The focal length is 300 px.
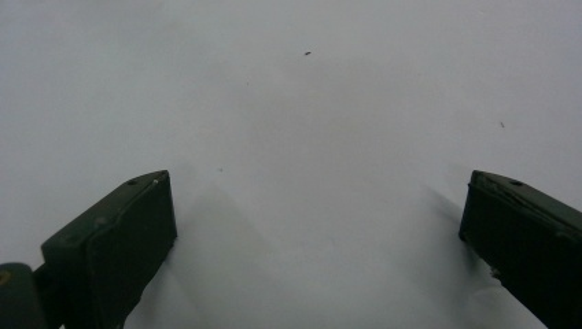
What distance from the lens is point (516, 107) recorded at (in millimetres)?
118

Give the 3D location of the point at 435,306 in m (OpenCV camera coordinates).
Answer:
(0.043, 0.042, 0.087)

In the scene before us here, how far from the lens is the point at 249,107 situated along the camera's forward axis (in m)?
0.119

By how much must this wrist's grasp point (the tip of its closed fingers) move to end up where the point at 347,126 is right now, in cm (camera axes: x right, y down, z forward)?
(1.3, -2.1, 0.2)

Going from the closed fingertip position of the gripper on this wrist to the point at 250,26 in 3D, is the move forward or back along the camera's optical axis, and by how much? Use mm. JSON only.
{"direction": "forward", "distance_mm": 27}

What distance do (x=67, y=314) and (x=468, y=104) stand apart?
0.458 feet

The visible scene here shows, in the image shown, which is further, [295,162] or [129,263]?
[295,162]

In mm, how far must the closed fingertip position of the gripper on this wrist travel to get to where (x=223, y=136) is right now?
38

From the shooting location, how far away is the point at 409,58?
0.130 meters

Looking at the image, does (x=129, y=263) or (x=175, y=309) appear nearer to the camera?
(x=129, y=263)

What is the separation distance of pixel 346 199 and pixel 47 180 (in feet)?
0.347

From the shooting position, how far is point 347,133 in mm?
113

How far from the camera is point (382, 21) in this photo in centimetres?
14.0

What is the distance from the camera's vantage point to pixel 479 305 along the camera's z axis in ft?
0.285

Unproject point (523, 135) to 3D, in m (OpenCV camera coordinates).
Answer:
(0.088, -0.011, 0.112)

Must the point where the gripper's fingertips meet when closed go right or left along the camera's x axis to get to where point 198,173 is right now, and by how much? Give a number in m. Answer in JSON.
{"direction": "left", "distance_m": 0.042}

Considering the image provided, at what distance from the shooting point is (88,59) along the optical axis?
0.429 feet

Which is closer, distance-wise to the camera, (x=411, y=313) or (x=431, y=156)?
(x=411, y=313)

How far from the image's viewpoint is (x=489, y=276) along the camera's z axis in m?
0.090

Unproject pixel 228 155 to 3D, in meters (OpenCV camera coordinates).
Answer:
(-0.023, -0.003, 0.109)

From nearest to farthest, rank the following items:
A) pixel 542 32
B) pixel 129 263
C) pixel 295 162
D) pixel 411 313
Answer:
1. pixel 129 263
2. pixel 411 313
3. pixel 295 162
4. pixel 542 32

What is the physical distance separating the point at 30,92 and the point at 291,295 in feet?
0.436

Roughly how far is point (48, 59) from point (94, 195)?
2.95 inches

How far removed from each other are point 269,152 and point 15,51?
12.7 centimetres

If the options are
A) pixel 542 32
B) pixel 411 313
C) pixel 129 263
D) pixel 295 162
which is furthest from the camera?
pixel 542 32

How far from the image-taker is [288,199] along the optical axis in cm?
10.2
